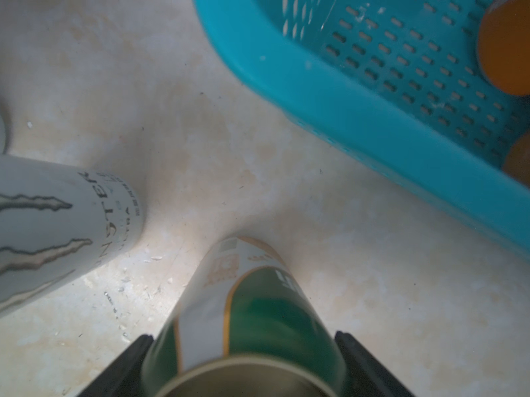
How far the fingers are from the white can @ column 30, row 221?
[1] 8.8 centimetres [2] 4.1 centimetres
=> [1] 8.8 centimetres
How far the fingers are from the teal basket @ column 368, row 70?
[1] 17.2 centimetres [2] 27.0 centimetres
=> [1] 17.2 centimetres
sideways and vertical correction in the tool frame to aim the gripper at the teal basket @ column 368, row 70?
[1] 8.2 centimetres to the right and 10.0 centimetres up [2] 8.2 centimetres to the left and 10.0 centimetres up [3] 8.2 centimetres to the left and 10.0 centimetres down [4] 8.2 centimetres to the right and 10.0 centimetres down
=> [1] 8.2 centimetres to the right and 10.0 centimetres up
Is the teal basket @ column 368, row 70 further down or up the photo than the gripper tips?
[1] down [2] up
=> [2] up
